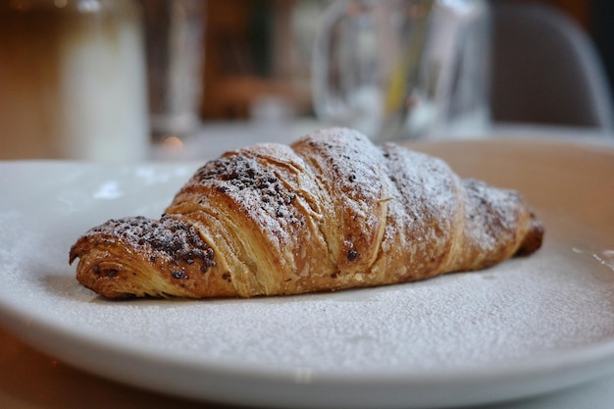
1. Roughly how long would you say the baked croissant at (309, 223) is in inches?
5.9 in
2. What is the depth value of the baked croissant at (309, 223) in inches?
13.0 in
